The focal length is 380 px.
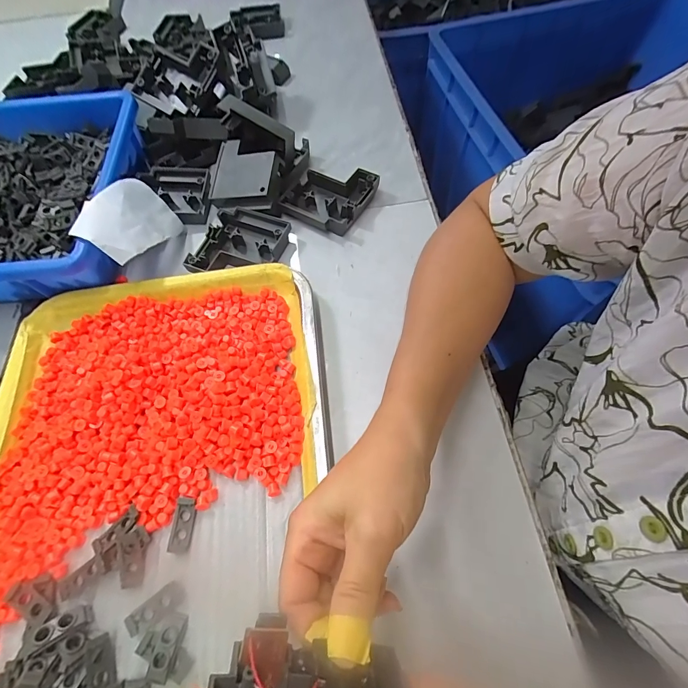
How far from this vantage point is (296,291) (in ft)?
1.107

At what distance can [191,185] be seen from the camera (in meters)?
0.415

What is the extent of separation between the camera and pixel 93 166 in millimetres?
397

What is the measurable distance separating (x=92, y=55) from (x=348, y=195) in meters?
0.422

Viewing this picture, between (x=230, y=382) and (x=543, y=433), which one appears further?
(x=543, y=433)

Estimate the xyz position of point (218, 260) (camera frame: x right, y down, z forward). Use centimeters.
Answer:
(-12.2, -8.2, 36.8)

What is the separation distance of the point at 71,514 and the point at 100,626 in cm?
7.6

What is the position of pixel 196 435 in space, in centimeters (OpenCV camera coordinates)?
(-11.1, 6.9, 28.5)

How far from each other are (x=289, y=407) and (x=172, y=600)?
14.6cm

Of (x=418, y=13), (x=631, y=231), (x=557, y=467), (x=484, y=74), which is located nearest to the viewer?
(x=631, y=231)

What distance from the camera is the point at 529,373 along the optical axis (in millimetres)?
411

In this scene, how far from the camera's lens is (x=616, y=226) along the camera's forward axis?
0.711 ft

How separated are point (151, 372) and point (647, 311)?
34.8 cm

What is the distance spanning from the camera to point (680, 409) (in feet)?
0.610

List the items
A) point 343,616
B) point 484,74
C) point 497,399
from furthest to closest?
point 484,74, point 497,399, point 343,616

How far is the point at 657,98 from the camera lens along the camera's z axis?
0.190m

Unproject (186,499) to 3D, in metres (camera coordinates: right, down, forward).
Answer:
(-0.114, 0.113, 0.274)

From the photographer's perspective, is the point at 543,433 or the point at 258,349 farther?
the point at 543,433

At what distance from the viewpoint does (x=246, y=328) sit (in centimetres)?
32.9

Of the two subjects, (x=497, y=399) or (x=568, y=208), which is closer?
(x=568, y=208)

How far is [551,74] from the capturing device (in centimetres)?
74.3

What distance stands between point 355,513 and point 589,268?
0.748 feet

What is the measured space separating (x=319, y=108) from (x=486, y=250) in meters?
0.368
